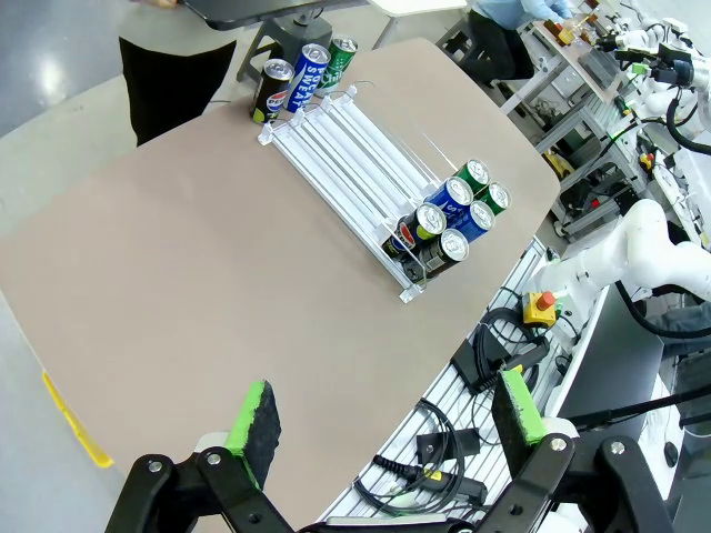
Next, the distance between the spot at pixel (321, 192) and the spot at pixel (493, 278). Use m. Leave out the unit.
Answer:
0.380
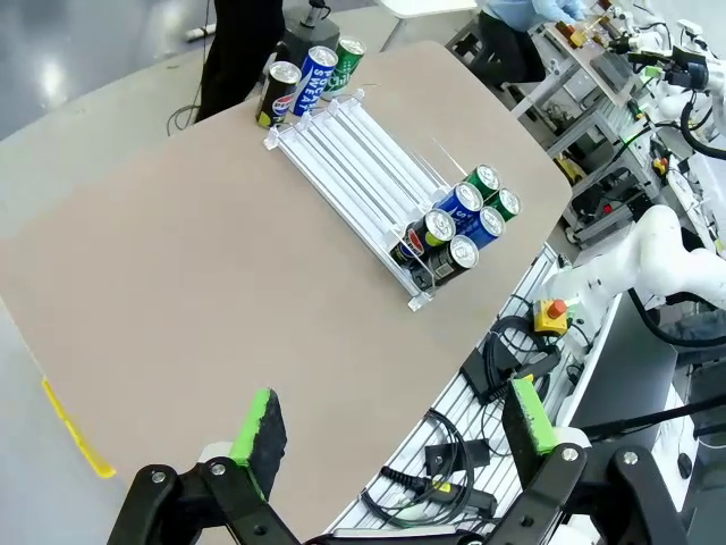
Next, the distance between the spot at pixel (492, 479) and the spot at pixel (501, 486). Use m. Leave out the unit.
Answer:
0.032
